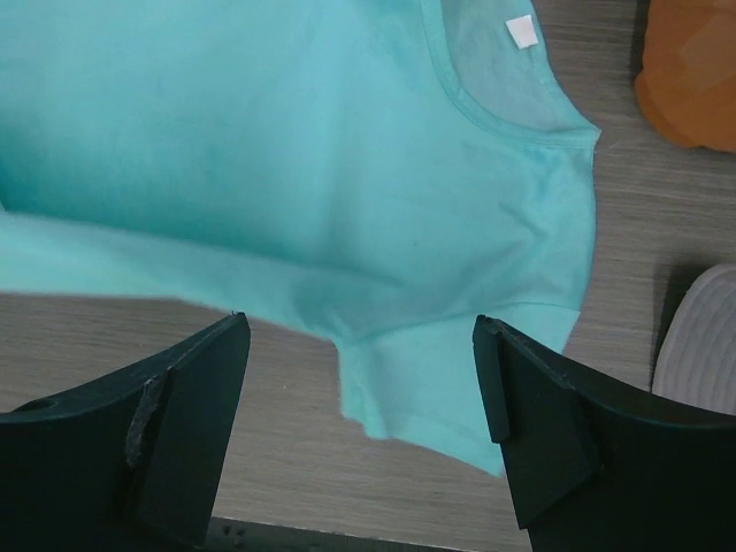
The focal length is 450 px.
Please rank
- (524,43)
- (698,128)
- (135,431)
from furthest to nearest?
1. (524,43)
2. (698,128)
3. (135,431)

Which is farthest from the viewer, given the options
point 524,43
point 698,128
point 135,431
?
point 524,43

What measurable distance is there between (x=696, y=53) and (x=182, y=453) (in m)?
0.33

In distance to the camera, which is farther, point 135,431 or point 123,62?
point 123,62

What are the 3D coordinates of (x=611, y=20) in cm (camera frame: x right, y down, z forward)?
(18.4, -19.5, 33.9)

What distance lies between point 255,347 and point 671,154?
34.8 centimetres

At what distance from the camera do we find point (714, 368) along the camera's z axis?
30.5cm

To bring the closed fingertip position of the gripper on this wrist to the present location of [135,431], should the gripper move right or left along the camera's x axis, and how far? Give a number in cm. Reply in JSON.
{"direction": "left", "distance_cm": 3.9}

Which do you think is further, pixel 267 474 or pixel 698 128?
pixel 267 474

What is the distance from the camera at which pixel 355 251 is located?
34.2 centimetres

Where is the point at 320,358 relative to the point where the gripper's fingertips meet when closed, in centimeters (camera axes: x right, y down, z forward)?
(-3.5, 4.5, 19.4)

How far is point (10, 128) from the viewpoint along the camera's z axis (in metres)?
0.35

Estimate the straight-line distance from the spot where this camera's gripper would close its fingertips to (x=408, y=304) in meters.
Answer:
0.19

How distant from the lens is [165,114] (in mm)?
347

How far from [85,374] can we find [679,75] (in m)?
0.47

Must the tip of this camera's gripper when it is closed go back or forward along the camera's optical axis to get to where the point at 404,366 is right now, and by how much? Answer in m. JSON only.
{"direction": "forward", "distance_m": 0.191}

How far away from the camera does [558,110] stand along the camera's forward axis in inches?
13.35

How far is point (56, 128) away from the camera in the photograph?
1.147ft

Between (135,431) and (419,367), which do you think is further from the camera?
(419,367)

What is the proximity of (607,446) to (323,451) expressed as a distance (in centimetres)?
30.2

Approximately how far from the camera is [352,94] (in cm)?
34.3

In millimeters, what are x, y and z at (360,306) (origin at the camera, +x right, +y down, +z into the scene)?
(-7, 23, 339)

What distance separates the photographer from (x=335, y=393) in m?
0.34

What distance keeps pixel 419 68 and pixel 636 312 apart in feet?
0.81

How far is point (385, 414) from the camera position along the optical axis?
0.34 m

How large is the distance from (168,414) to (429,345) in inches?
10.42

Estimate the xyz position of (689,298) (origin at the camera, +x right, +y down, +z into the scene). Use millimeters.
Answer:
(218, 16, 304)
